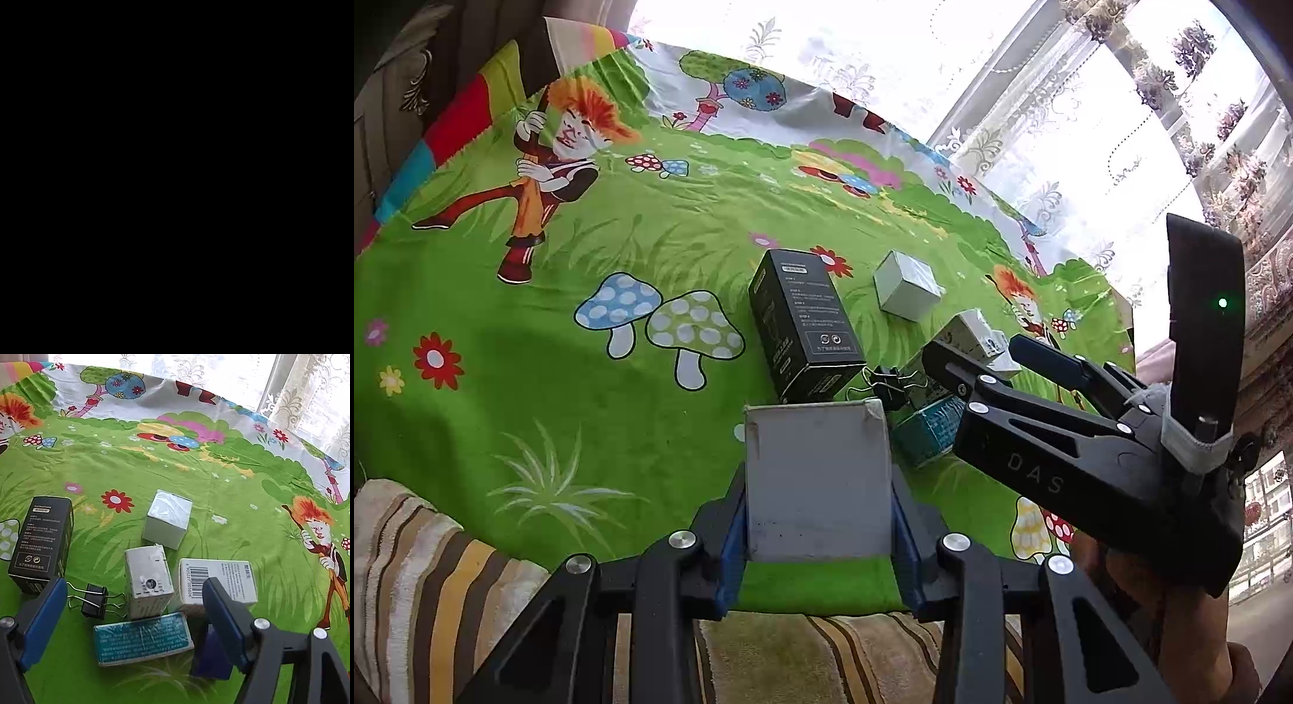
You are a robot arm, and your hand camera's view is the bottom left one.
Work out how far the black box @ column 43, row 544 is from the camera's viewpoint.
14.9 cm.
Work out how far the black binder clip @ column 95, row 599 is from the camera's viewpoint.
15.6 cm.
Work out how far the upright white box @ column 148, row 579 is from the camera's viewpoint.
12.0 cm.
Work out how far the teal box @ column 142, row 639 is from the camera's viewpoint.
14.0 cm.
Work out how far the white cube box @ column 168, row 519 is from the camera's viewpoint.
20.4 cm.
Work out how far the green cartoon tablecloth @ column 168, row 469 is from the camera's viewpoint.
31.1 cm.
